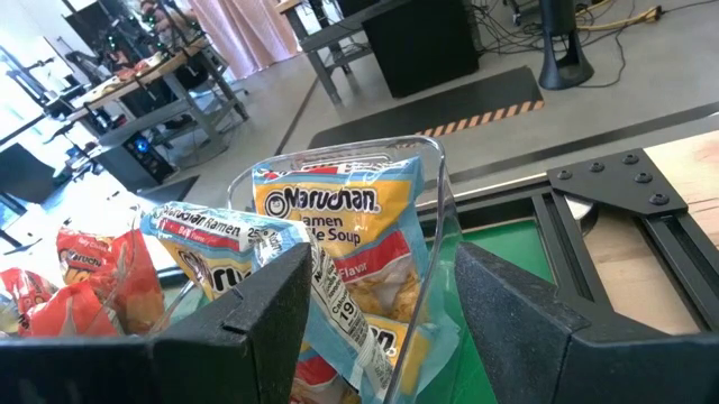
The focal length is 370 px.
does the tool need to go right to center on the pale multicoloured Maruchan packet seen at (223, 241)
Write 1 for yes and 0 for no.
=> 0
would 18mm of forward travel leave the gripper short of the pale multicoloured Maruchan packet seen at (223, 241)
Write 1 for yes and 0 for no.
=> 1
